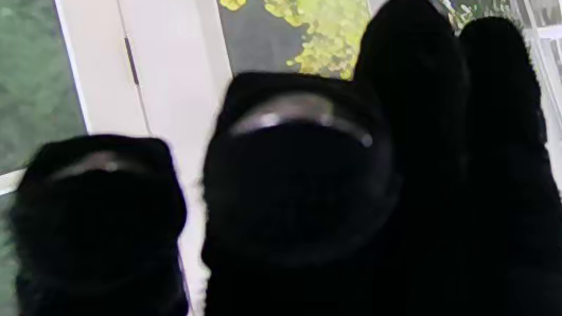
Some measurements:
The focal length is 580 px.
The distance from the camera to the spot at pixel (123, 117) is 19.0 inches.
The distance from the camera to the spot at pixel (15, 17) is 16.9 inches.
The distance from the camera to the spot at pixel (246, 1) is 21.5 inches.
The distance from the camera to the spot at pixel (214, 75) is 20.9 inches.
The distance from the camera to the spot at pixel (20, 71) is 17.1 inches.
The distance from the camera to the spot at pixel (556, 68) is 40.8 inches.
